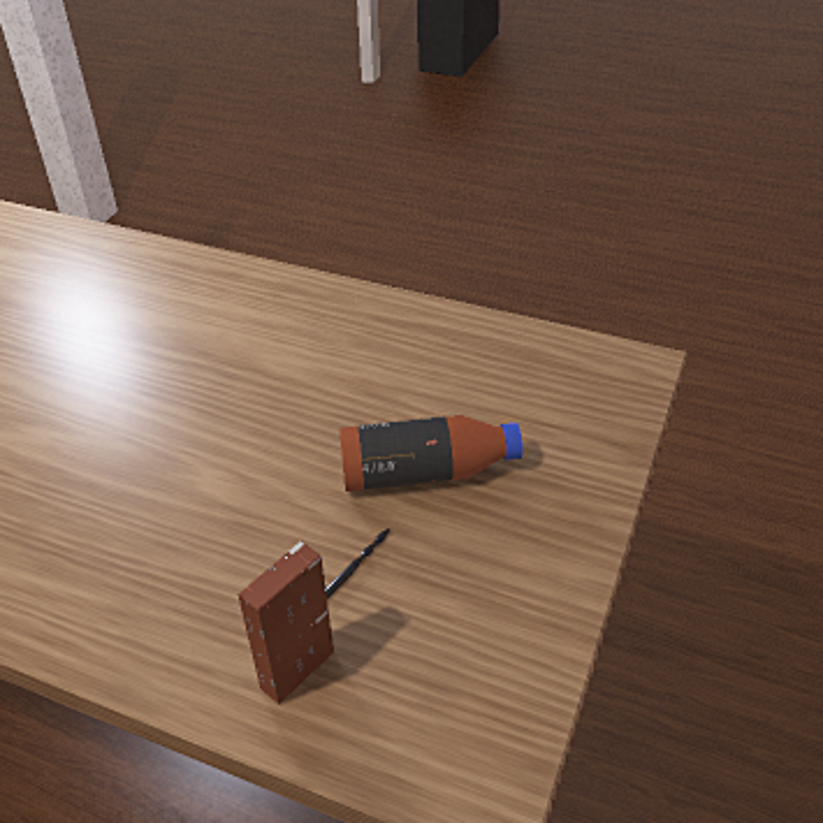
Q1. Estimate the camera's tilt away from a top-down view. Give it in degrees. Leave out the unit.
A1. 47

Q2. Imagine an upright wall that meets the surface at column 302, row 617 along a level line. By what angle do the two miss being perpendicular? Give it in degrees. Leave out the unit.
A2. 90

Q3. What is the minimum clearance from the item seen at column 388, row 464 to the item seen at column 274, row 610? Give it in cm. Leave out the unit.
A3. 12.7

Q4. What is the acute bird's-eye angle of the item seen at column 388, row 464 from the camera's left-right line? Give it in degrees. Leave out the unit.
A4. 8

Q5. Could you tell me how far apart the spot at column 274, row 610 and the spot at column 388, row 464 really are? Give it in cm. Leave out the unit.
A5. 19.8

